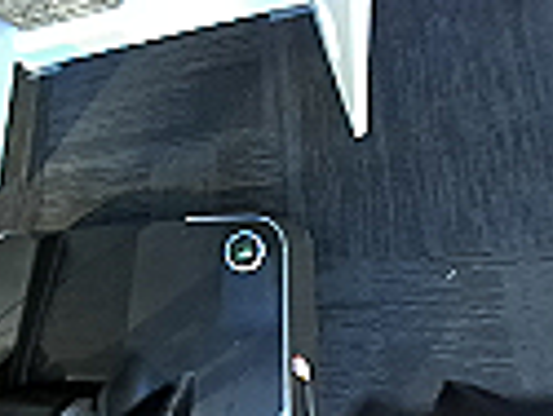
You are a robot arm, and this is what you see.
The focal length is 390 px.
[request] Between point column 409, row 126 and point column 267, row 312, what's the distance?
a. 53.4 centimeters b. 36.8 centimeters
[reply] a
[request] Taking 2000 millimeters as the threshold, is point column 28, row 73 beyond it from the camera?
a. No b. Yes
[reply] a
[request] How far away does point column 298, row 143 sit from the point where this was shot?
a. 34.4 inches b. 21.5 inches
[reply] a
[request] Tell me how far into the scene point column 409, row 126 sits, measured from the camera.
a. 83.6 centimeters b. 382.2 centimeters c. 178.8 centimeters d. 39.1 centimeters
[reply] a
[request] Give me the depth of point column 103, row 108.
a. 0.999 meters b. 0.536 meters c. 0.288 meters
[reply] a
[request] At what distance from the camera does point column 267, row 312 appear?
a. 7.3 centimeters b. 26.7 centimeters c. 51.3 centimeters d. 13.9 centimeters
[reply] c
